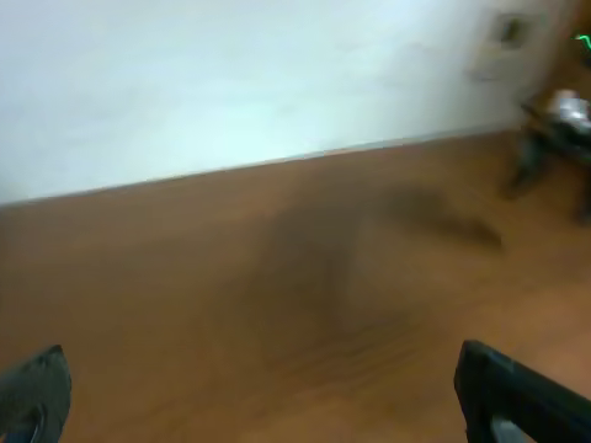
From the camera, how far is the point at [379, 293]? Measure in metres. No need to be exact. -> 0.48 m or so.
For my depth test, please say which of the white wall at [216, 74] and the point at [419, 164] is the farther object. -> I'd go with the point at [419, 164].
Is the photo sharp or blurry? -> Blurry
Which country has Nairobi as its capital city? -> Nairobi is the capital city of Kenya.
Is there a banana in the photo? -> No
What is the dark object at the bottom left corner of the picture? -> A black gripper finger
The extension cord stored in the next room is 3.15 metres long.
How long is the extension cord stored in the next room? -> The extension cord is 3.15 metres long.
